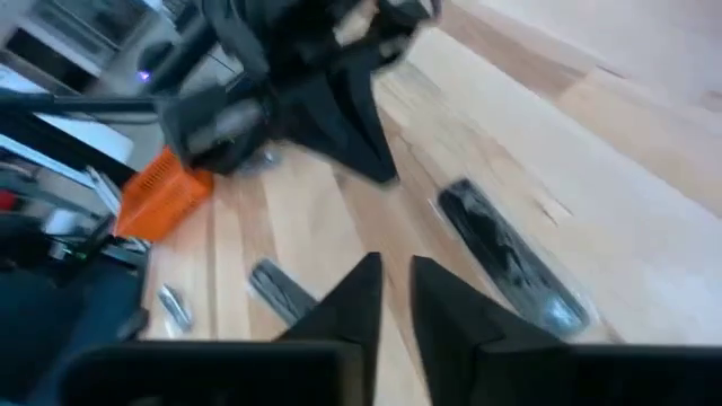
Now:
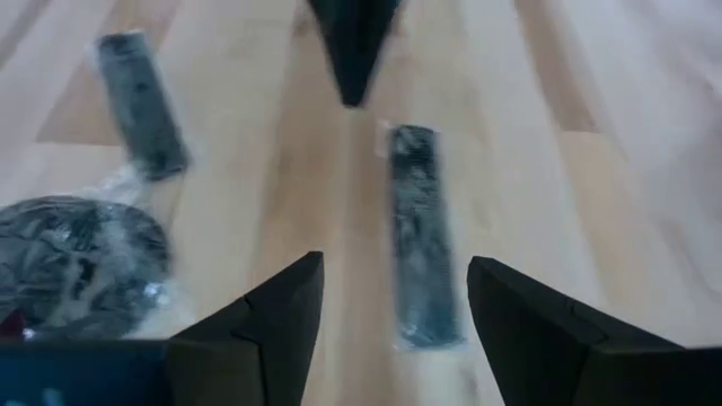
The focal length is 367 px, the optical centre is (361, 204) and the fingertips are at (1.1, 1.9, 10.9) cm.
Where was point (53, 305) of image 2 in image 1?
out of view
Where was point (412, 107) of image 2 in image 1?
[442, 170]
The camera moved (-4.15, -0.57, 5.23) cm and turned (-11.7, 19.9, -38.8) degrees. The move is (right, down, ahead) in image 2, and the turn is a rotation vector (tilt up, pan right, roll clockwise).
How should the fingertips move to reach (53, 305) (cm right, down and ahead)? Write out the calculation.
Match in image 1: out of view, so can't triangulate
Depth by eye ≈ 15.6 cm
Right of the camera ≈ -13.3 cm
Down from the camera ≈ 4.3 cm
Offset = (right, down, depth) − fingertips = (-13.3, 4.3, 15.6) − (1.1, 1.9, 10.9) = (-14.4, 2.4, 4.7) cm
Would closing now pinch that exact spot? no
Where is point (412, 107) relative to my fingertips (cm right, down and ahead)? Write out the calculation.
Match in image 1: (442, 170)
Lens distortion: small
Corrected for the turn = (442, 170) rotated by (11.7, -19.9, 38.8) degrees = (351, 116)
Shift in x = 351 − 412 = -61 px
Pixels from centre = 351 − 361 = -10 px
Depth = (focal length × move right − pixels from centre × move ahead) ÷ shift = (367 × (-4.15) − (-10) × 5.23) ÷ (-61) = (-1523.05 − (-52.3)) ÷ (-61) = -1470.75 ÷ (-61) = 24.1 cm
Right of the camera = (x − centre x) × depth ÷ focal length = (412 − 361) × 24.1 ÷ 367 = 3.3 cm
Down from the camera = (y − centre y) × depth ÷ focal length = (107 − 204) × 24.1 ÷ 367 = -6.4 cm
Offset = (right, down, depth) − fingertips = (3.3, -6.4, 24.1) − (1.1, 1.9, 10.9) = (2.2, -8.3, 13.2) cm
Would closing now pinch that exact spot? no
